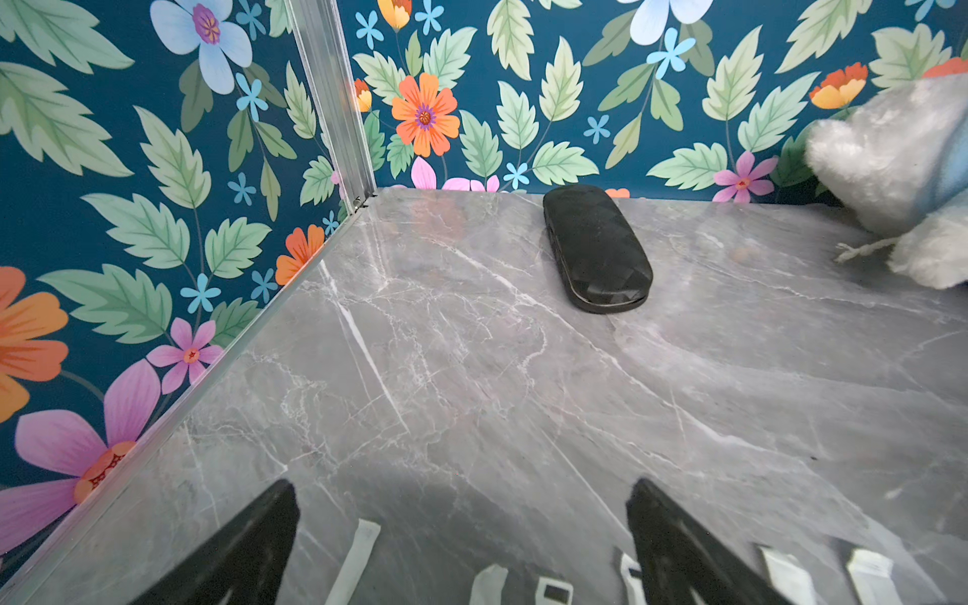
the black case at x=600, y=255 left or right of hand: right
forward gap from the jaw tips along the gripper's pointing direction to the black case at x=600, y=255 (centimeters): 18.1
